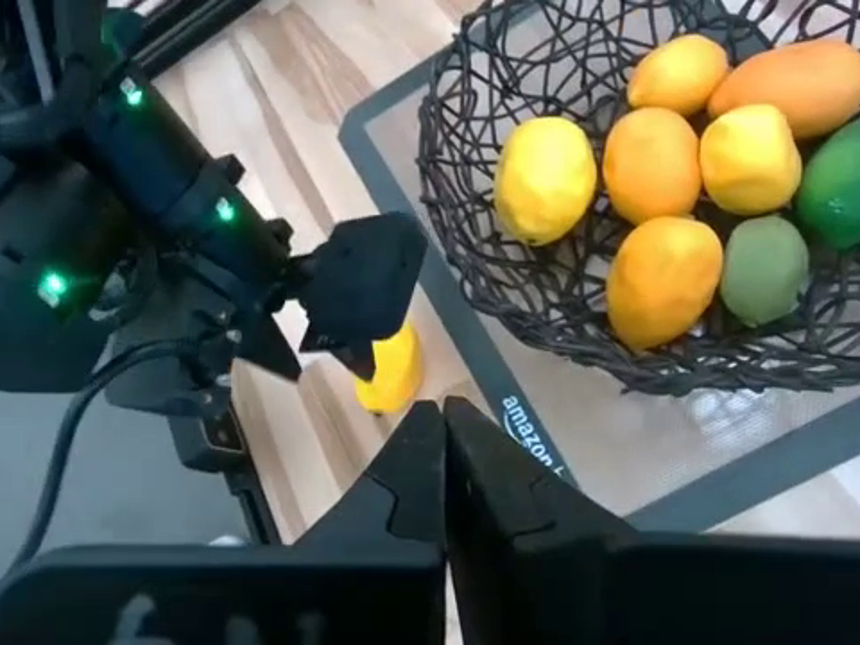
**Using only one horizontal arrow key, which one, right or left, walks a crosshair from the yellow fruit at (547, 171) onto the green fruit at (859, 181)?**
Right

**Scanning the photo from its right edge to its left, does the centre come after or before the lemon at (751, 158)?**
After

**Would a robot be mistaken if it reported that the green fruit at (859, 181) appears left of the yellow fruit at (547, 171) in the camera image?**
Yes

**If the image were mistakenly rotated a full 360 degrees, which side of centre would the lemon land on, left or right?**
Right

